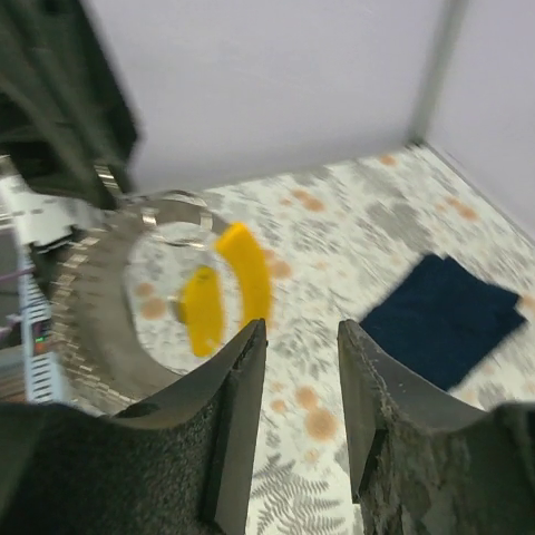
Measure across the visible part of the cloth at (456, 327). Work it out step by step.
Actual size ~ 16.4 cm
Edge pixels: (407, 278), (484, 355)
Size in pixels = sqrt((484 - 407)**2 + (355 - 278)**2) = 109 px
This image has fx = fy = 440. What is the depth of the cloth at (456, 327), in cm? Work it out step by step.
Depth = focal length * actual size / size in pixels = 440 * 16.4 / 109 = 66.2 cm
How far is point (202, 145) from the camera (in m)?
0.84
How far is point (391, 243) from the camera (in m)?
0.77
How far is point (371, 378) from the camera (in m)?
0.09
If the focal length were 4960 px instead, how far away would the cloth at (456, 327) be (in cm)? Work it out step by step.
Depth = focal length * actual size / size in pixels = 4960 * 16.4 / 109 = 746.3 cm
